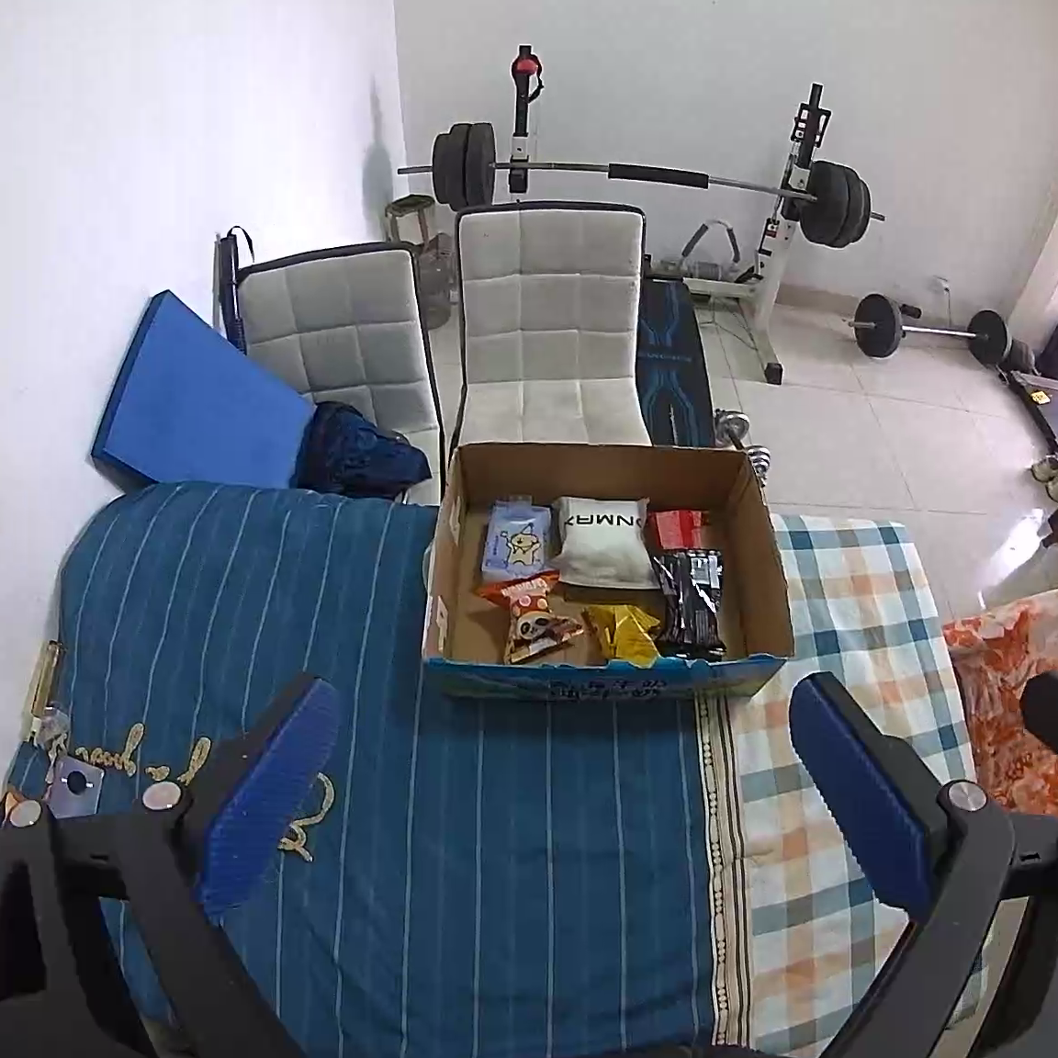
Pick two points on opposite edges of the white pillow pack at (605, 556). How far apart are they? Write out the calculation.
Physical span ≈ 9.7 cm
Edge pixels: (604, 587), (608, 500)
Span in pixels = √((608 - 604)² + (587 - 500)²) = 87 px
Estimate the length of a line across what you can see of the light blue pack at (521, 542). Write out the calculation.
Physical span ≈ 7.1 cm
Edge pixels: (485, 540), (550, 544)
Span in pixels = √((550 - 485)² + (544 - 540)²) = 65 px
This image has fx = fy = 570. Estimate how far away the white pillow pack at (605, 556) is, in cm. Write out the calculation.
Distance = focal length · physical span / span in pixels = 570 · 9.7 / 87 = 63.6 cm
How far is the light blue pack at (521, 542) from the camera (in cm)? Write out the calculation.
Distance = focal length · physical span / span in pixels = 570 · 7.1 / 65 = 62.3 cm
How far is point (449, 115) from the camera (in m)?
1.681
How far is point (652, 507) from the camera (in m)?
0.678
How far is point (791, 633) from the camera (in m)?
0.486
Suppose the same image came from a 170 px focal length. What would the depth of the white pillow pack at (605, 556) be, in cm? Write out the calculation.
Distance = focal length · physical span / span in pixels = 170 · 9.7 / 87 = 19.0 cm
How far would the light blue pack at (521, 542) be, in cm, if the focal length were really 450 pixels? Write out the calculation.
Distance = focal length · physical span / span in pixels = 450 · 7.1 / 65 = 49.2 cm
